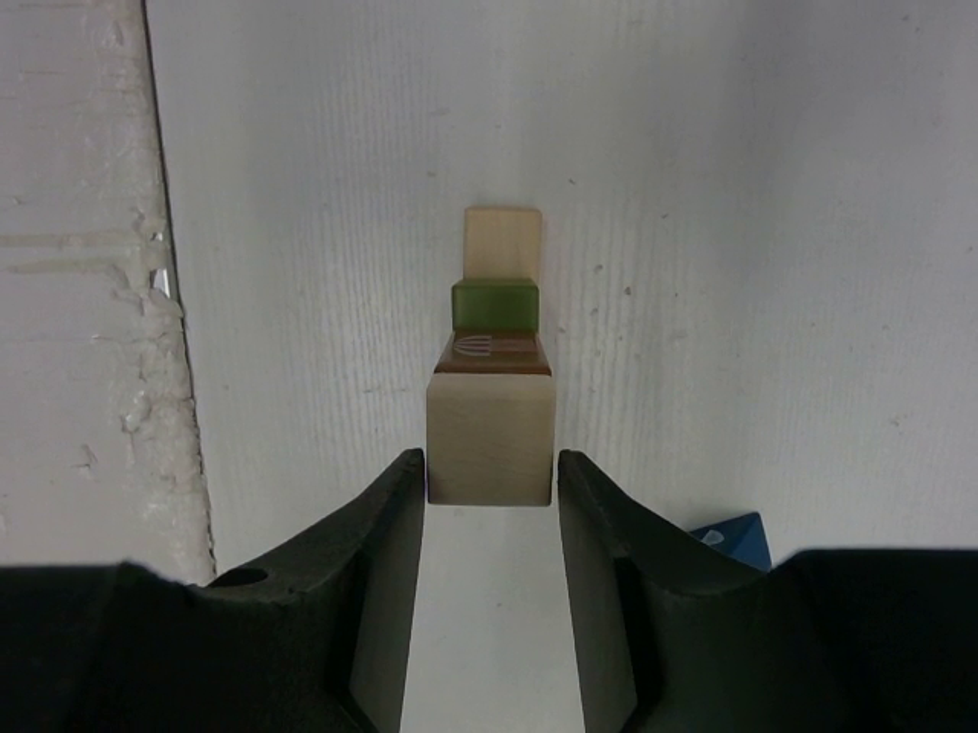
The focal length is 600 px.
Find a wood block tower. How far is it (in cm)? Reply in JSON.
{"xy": [497, 303], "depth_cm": 20.6}
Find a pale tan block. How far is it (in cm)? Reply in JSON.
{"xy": [489, 440], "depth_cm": 13.8}
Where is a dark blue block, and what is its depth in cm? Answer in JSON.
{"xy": [732, 538], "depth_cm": 26.0}
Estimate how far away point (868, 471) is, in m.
0.27
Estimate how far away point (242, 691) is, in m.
0.05
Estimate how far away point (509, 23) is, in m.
0.22
